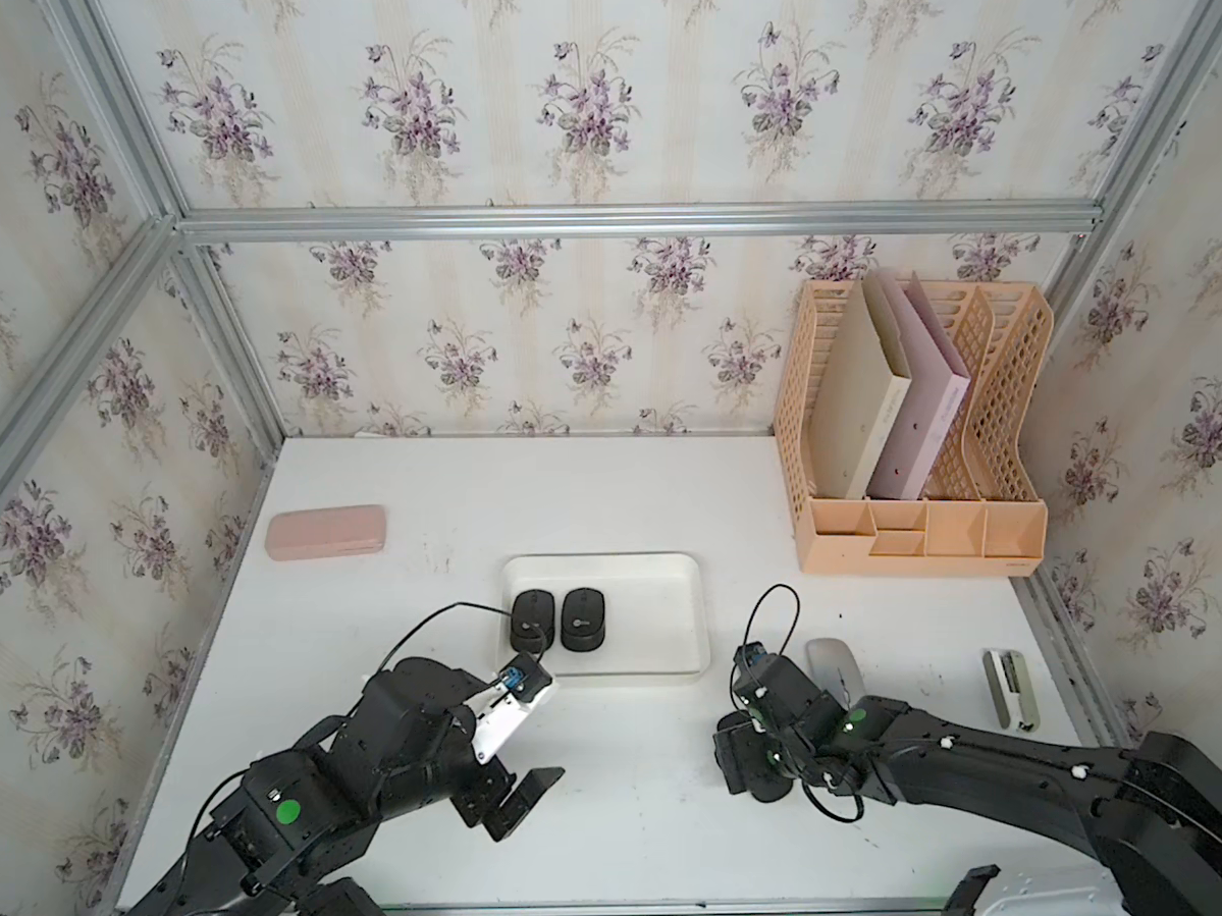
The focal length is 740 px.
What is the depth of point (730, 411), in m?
1.244
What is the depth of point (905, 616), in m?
1.017
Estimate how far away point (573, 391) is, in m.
1.211
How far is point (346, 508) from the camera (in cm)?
112.9
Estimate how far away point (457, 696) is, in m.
0.543
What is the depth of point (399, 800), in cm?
55.0
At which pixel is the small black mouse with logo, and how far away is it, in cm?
(534, 618), 97.9 cm
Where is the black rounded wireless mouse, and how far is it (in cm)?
(582, 617), 97.0 cm
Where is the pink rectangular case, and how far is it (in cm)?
(362, 530), 109.0 cm
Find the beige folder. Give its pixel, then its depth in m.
(860, 374), 1.025 m
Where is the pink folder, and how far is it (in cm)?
(940, 379), 89.4 cm
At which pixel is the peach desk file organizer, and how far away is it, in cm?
(980, 510), 102.4 cm
